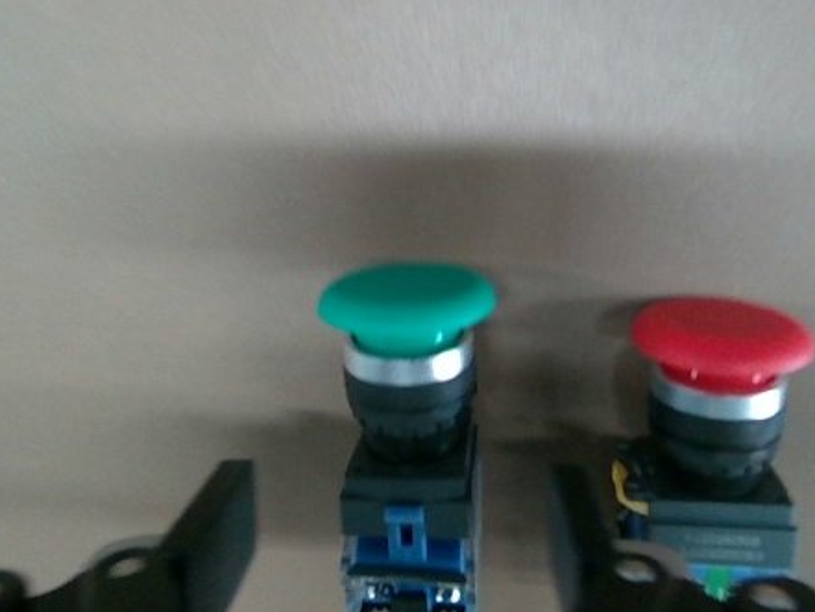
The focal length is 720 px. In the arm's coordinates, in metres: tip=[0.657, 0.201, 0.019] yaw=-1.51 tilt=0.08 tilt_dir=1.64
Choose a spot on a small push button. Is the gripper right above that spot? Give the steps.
Small push button: at (407, 439)
Where the gripper would land: (406, 498)
Error right in the image ≈ 0.001 m
Error up in the image ≈ 0.017 m
Image right, in the arm's axes = (cos(yaw), sin(yaw)) = (cos(-1.51), sin(-1.51)) = (0.061, -0.998)
Image up, in the arm's axes = (-sin(yaw), cos(yaw)) = (0.998, 0.061)
Move = error right * image right + error up * image up = 0.001 * (0.061, -0.998) + 0.017 * (0.998, 0.061) = (0.017, 0.000) m
Target = tip + move = (0.657, 0.201) + (0.017, 0.000) = (0.674, 0.201) m
Distance to move = sqrt(0.017^2 + 0.000^2) = 0.017 m
Lined up (within 0.02 m)? 0.017 < 0.02, so yes
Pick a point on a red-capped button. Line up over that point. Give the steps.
Red-capped button: at (723, 428)
Where the gripper would land: (406, 498)
Error right in the image ≈ 0.069 m
Error up in the image ≈ 0.019 m
Image right, in the arm's axes = (cos(yaw), sin(yaw)) = (cos(-1.51), sin(-1.51)) = (0.061, -0.998)
Image up, in the arm's axes = (-sin(yaw), cos(yaw)) = (0.998, 0.061)
Move = error right * image right + error up * image up = 0.069 * (0.061, -0.998) + 0.019 * (0.998, 0.061) = (0.023, -0.068) m
Target = tip + move = (0.657, 0.201) + (0.023, -0.068) = (0.680, 0.133) m
Distance to move = sqrt(0.023^2 + (-0.068)^2) = 0.072 m
Already lined up (within 0.02 m)? 0.072 >= 0.02, so no
